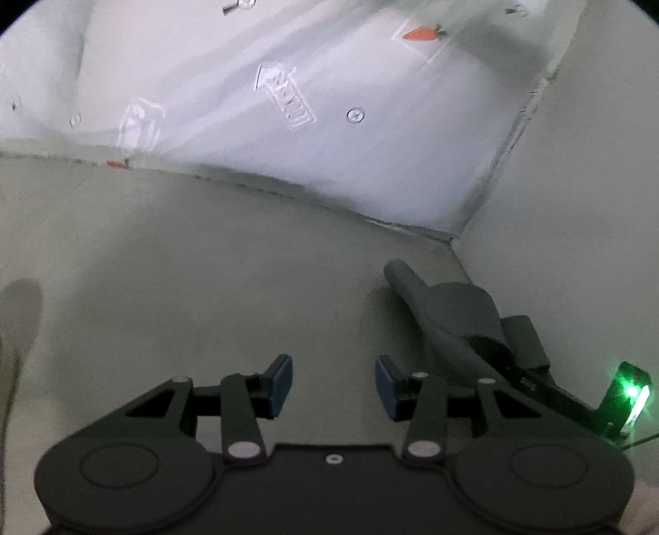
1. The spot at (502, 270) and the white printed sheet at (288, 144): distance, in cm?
I get 44.8 cm.
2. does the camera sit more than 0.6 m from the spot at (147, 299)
no
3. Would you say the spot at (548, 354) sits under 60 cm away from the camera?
yes
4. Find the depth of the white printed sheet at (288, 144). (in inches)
18.9 in, roughly.
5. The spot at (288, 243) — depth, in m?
The spot at (288, 243) sits about 0.448 m away.
